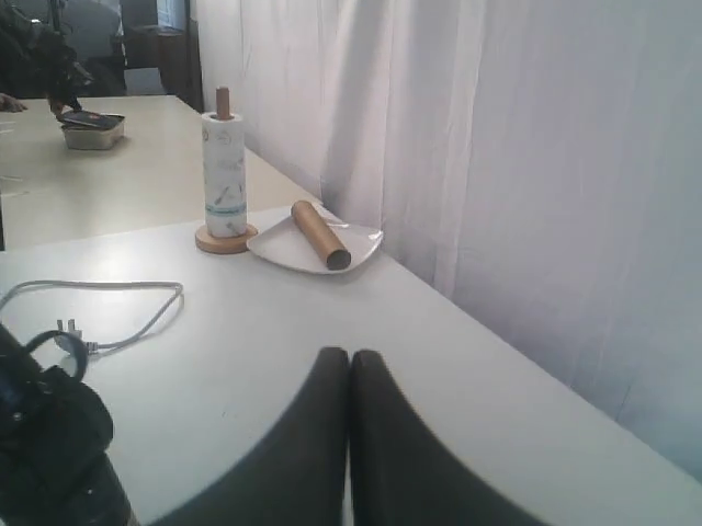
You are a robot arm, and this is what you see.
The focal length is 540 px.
Q: What's the biggest dimension of the paper towel roll? In cm, please. Round it. Digits only.
A: 23
Q: Range to the white plate? In cm, please. Round it. Digits only.
A: 107
Q: Find the distance between the paper towel roll at (225,176) and the cardboard tube at (320,232). In cm, please. Round it. Digits only.
A: 21
Q: What's the distance between the white plate at (287,252) and the plug at (90,346)? In cm, please. Round it. Digits only.
A: 40
Q: Determine the physical width of the paper towel roll. In cm, please. Round it. Digits only.
A: 7
Q: Is it the plug or the paper towel roll that's farther from the camera?
A: paper towel roll
